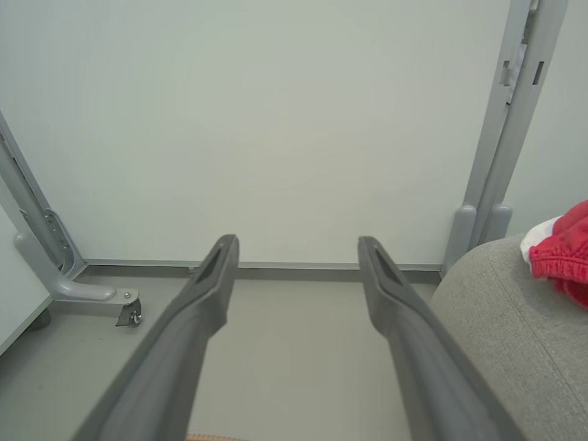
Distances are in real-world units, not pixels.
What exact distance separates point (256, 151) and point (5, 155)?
1.650 feet

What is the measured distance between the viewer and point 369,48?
1.471 ft

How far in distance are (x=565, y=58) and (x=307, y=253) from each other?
543mm

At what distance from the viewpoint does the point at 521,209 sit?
0.560 metres

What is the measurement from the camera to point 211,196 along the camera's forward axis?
612mm

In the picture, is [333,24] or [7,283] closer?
[333,24]

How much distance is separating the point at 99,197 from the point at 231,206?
0.296m

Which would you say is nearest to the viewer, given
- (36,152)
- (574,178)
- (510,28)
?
(510,28)

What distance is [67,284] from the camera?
0.629 m

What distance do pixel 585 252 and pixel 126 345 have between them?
2.395ft

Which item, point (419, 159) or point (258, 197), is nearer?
point (419, 159)

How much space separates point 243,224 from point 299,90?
29.4 cm

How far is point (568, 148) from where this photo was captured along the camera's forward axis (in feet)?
1.615

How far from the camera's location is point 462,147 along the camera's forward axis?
0.516 meters

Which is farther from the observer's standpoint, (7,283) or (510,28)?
(7,283)

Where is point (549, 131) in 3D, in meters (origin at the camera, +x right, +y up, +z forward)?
(0.422, 0.146, 0.484)

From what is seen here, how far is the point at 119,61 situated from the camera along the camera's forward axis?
48.3 cm

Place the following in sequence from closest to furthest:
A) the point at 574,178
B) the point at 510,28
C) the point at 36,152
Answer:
1. the point at 510,28
2. the point at 574,178
3. the point at 36,152

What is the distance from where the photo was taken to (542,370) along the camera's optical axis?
22.2 cm

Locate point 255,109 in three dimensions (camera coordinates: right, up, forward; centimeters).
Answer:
(-6.6, 19.1, 51.2)

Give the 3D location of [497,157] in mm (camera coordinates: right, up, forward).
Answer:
(357, 110, 521)

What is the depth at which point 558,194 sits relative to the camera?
0.536m

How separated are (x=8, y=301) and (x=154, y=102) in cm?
47.4
